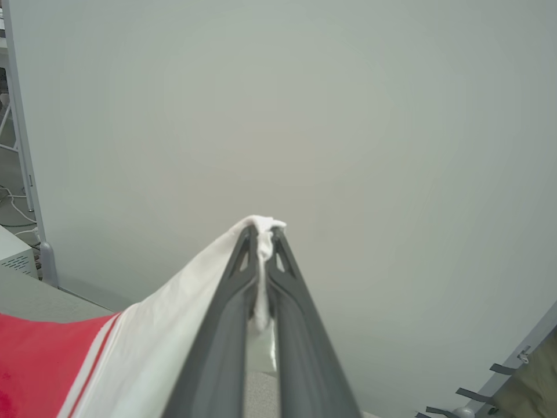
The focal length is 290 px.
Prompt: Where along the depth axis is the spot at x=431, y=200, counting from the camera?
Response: 487 mm

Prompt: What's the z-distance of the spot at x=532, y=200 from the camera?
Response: 451 mm

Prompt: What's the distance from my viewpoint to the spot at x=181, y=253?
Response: 668 mm

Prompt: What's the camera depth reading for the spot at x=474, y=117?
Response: 427 mm

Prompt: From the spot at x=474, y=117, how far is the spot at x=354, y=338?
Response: 480 mm

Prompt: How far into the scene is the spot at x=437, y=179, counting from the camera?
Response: 471 mm

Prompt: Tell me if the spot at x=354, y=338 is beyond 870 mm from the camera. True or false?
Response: False

